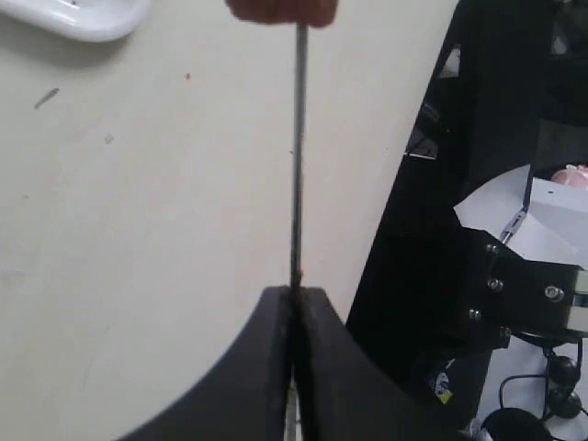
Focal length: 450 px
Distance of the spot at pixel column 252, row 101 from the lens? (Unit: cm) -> 26.7 cm.
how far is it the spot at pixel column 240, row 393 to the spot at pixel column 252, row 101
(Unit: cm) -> 21.6 cm.
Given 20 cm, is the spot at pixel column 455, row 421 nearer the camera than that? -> No.
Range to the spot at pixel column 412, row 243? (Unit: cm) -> 40.0 cm.
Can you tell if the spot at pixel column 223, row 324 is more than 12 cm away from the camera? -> Yes.
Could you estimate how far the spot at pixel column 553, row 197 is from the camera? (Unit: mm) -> 575 mm.
